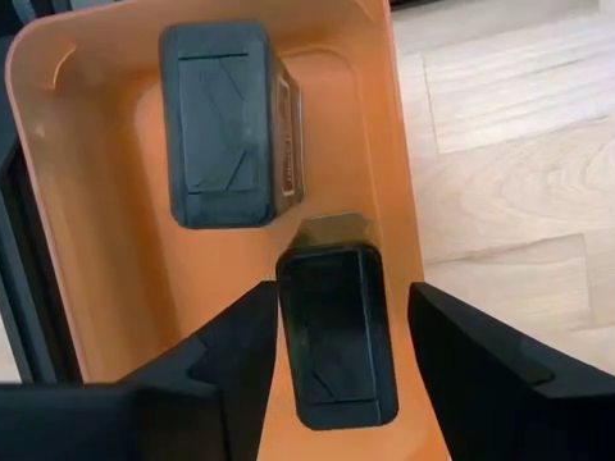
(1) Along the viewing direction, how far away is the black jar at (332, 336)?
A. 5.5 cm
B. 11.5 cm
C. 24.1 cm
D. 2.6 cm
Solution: B
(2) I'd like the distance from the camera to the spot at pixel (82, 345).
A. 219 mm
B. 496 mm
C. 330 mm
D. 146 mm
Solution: D
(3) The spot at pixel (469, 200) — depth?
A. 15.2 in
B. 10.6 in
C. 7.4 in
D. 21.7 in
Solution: C
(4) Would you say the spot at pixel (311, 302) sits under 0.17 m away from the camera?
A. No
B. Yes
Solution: B
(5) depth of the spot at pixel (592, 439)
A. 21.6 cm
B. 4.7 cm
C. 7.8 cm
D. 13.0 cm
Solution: B
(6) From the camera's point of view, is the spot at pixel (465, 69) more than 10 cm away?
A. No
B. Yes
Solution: B
